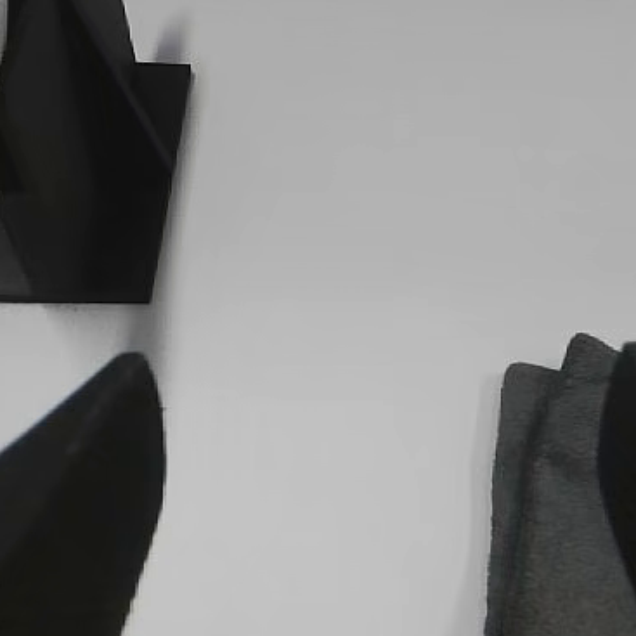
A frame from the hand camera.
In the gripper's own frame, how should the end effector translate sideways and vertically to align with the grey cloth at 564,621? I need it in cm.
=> 6 cm right, 17 cm down
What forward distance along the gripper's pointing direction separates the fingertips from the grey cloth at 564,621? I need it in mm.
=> approx. 115 mm
